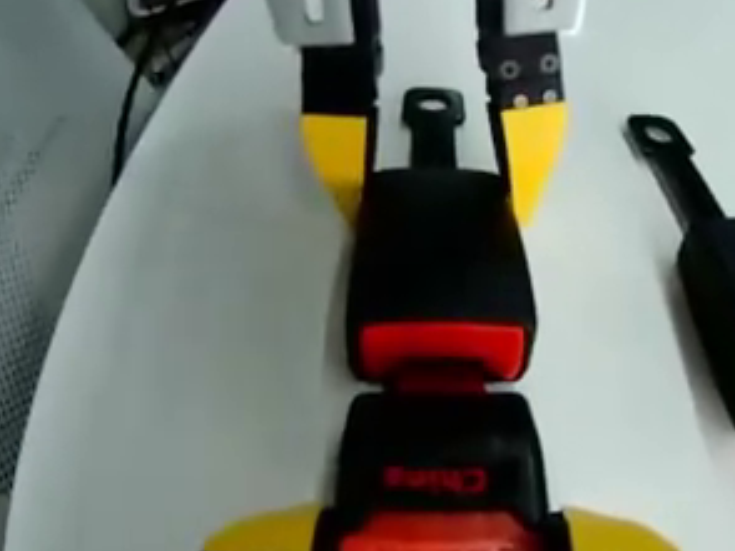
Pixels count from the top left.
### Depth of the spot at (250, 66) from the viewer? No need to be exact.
274 mm.

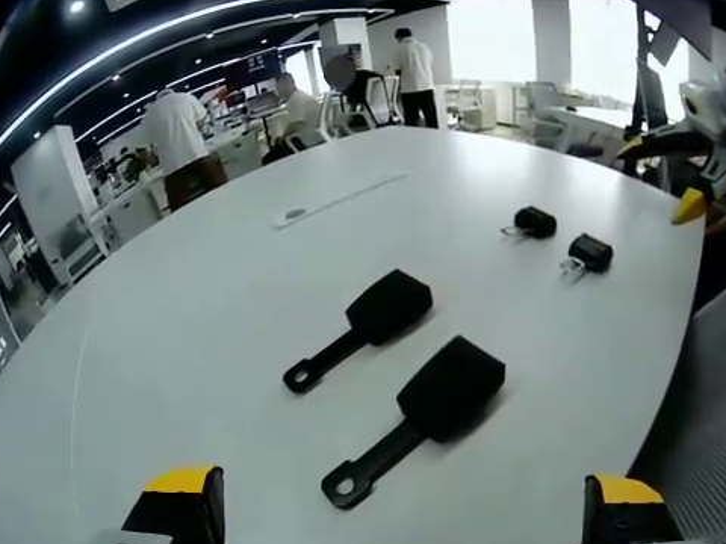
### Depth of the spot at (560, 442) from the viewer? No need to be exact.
176 mm.

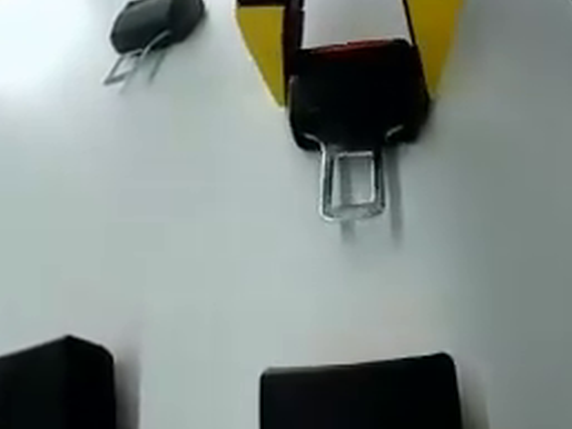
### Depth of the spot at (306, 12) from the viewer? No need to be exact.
269 mm.

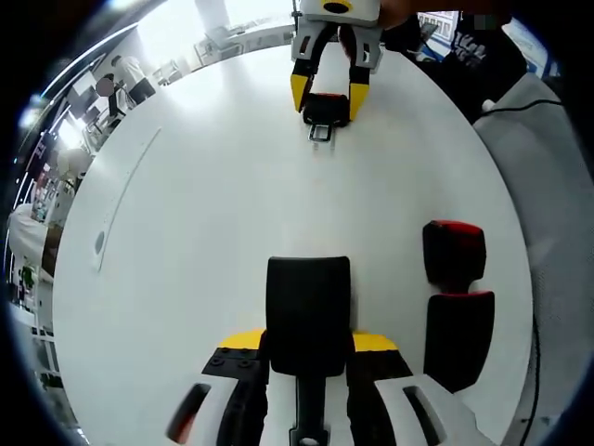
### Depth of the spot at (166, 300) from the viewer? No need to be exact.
140 mm.

